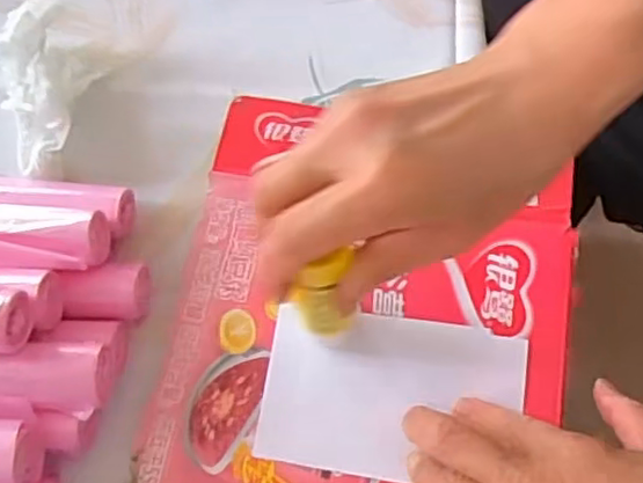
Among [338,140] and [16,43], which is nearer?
[338,140]

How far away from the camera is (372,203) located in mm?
238

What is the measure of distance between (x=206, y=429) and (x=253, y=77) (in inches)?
8.27

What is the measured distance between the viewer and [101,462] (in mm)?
352

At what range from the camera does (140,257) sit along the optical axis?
39.9cm

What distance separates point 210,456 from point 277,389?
0.04 metres

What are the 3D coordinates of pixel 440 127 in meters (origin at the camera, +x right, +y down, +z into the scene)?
(0.040, -0.038, 0.243)

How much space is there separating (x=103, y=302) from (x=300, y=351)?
10.1cm

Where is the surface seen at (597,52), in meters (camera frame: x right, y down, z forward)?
(0.092, -0.063, 0.243)

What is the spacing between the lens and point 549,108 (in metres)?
0.25

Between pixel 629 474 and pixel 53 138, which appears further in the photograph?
pixel 53 138

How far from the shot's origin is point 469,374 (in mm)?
368

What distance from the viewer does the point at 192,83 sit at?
0.45m

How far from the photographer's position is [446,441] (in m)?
0.29

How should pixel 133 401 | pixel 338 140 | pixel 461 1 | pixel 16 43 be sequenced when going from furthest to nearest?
1. pixel 461 1
2. pixel 16 43
3. pixel 133 401
4. pixel 338 140

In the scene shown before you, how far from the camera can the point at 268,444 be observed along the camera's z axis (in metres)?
0.35

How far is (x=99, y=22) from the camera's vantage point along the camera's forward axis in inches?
18.41

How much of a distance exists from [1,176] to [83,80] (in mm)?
74

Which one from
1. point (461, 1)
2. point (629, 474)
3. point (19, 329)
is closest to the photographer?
point (629, 474)

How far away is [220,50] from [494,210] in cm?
25.2

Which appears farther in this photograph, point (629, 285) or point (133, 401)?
point (629, 285)

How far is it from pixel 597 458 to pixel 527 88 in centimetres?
14.3

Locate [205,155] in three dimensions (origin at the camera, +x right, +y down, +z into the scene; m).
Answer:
(-0.066, -0.049, 0.424)
